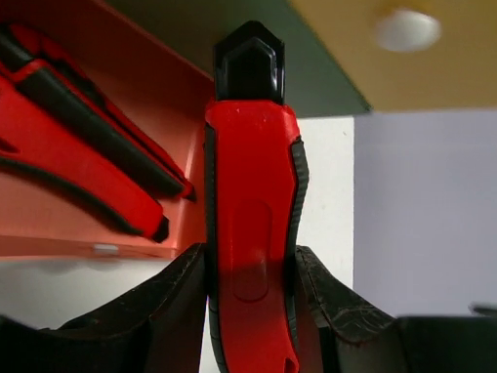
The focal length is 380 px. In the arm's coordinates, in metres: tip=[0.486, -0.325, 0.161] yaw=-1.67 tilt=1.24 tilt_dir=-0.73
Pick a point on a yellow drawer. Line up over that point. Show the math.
Yellow drawer: at (469, 69)
Where the gripper would land: (51, 237)
Offset right in the picture ~ 0.062 m
Offset up in the picture ~ 0.077 m
Picture right, in the arm's axes = (cos(yaw), sin(yaw)) = (cos(-1.67), sin(-1.67)) = (-0.099, -0.995)
Picture up, in the arm's axes = (-sin(yaw), cos(yaw)) = (0.995, -0.099)
Move = offset right * picture right + offset up * picture up = 0.062 * (-0.099, -0.995) + 0.077 * (0.995, -0.099) = (0.070, -0.069) m
Target = tip + move = (0.486, -0.325) + (0.070, -0.069) = (0.556, -0.394) m
Distance to move = sqrt(0.070**2 + (-0.069)**2) = 0.098 m
Lined up before the move (within 0.02 m)? 0.098 >= 0.02, so no
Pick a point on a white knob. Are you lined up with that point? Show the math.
White knob: at (407, 30)
Where the gripper would land: (51, 237)
Offset right in the picture ~ 0.018 m
Offset up in the picture ~ 0.081 m
Picture right, in the arm's axes = (cos(yaw), sin(yaw)) = (cos(-1.67), sin(-1.67)) = (-0.099, -0.995)
Picture up, in the arm's axes = (-sin(yaw), cos(yaw)) = (0.995, -0.099)
Move = offset right * picture right + offset up * picture up = 0.018 * (-0.099, -0.995) + 0.081 * (0.995, -0.099) = (0.079, -0.026) m
Target = tip + move = (0.486, -0.325) + (0.079, -0.026) = (0.565, -0.351) m
Distance to move = sqrt(0.079**2 + (-0.026)**2) = 0.083 m
Lined up (within 0.02 m)? 0.083 >= 0.02, so no
